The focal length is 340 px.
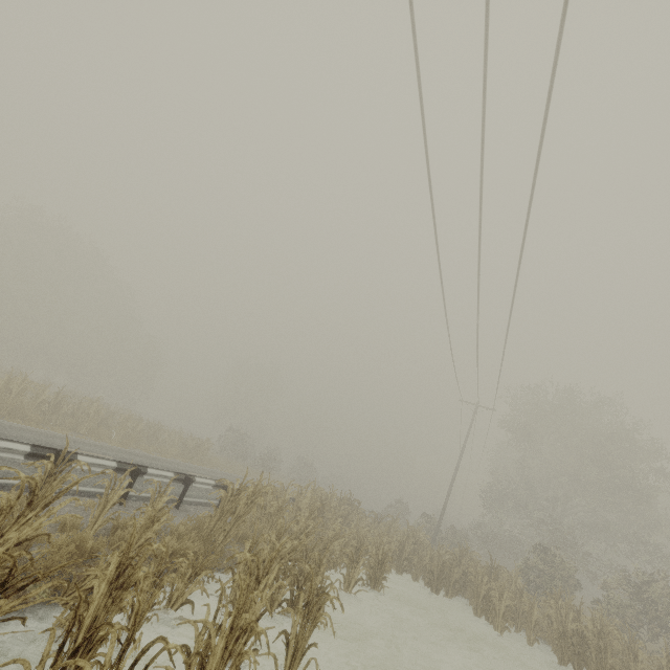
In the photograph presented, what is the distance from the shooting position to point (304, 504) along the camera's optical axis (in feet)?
40.9

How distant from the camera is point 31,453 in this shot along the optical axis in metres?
6.73

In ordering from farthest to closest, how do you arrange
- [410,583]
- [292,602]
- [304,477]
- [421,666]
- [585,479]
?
1. [304,477]
2. [585,479]
3. [410,583]
4. [421,666]
5. [292,602]

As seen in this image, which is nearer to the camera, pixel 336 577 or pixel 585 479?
pixel 336 577

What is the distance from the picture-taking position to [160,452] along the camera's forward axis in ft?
70.1

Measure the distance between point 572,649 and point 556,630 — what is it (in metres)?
0.58

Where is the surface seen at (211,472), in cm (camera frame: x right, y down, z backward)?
(-711, 796, -1936)

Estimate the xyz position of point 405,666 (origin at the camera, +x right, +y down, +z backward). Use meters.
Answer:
(1.62, 7.59, -7.68)

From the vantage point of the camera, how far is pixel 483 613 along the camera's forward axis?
11945mm

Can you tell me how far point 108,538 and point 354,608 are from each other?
25.2 feet

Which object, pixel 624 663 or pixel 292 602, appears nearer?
pixel 292 602

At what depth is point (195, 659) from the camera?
13.2 feet

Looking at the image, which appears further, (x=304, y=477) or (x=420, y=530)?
(x=304, y=477)

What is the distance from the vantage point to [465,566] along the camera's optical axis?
14078 millimetres

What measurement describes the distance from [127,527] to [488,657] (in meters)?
10.7

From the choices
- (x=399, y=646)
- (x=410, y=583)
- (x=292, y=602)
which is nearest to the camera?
(x=292, y=602)
